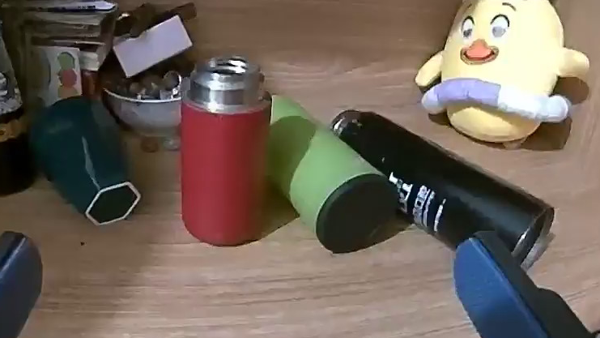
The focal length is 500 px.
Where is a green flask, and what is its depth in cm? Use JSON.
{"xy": [326, 176], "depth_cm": 34.3}
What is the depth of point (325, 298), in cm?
30.6
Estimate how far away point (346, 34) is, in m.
0.594
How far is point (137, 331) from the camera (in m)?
0.269
